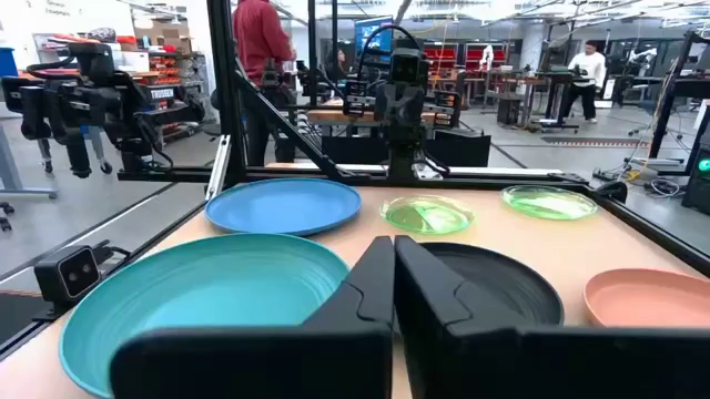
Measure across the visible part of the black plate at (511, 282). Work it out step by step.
Real size ≈ 15.4 cm
Edges: (449, 242), (563, 316)
Size in pixels = sqrt((563 - 449)^2 + (316 - 242)^2) = 136 px
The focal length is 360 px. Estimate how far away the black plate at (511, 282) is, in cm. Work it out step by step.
Depth = focal length * real size / size in pixels = 360 * 15.4 / 136 = 40.8 cm
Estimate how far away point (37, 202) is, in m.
3.015
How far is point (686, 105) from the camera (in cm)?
414.9
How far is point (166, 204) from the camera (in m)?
2.996
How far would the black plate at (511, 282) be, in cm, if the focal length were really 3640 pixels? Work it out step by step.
Depth = focal length * real size / size in pixels = 3640 * 15.4 / 136 = 412.2 cm
